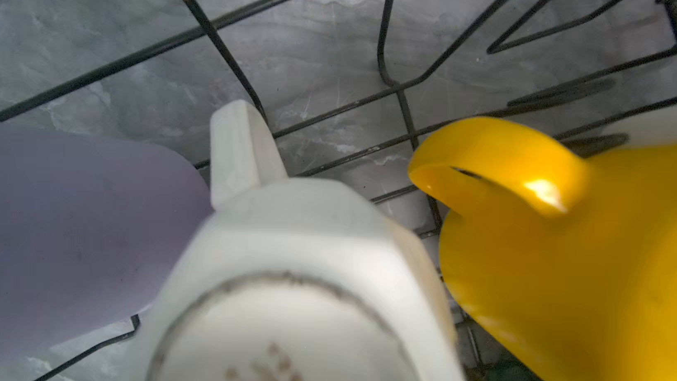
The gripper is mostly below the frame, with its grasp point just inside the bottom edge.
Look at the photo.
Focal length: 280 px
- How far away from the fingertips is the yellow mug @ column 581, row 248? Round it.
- roughly 8 cm
